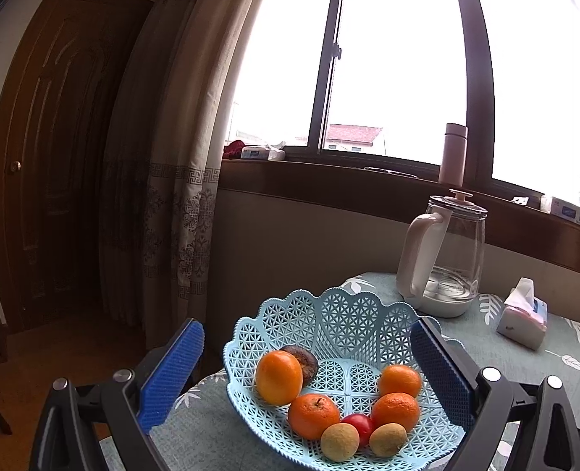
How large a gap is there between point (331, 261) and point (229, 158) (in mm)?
533

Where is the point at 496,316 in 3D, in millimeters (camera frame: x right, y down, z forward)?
(379, 145, 345)

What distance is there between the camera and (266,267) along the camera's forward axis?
33.09 inches

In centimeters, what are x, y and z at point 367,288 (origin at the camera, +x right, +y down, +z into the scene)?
(13.4, 9.2, 42.9)

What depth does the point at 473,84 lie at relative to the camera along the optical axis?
54.1 cm

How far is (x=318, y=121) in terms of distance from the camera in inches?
32.06

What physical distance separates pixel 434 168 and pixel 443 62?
39.0 cm

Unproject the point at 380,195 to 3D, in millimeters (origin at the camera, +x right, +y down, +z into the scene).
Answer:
(229, -103, 624)

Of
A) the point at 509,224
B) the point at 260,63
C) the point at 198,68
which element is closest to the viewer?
the point at 509,224

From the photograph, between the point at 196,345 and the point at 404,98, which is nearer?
the point at 196,345

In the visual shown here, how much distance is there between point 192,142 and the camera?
30.55 inches

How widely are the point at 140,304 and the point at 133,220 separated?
0.45m

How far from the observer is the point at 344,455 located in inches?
4.62

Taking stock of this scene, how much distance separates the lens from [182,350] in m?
0.09

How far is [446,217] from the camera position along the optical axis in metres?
0.34

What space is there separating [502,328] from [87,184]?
174.5 cm

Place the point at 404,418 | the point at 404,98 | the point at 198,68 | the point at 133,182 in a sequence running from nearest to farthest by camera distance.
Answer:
1. the point at 404,418
2. the point at 404,98
3. the point at 198,68
4. the point at 133,182

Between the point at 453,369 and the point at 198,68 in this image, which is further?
the point at 198,68

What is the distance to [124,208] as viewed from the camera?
3.538ft

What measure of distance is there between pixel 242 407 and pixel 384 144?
81.2cm

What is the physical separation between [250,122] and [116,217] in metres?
0.82

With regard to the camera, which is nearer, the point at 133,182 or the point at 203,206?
the point at 203,206

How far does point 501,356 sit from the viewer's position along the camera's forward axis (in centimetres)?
23.6
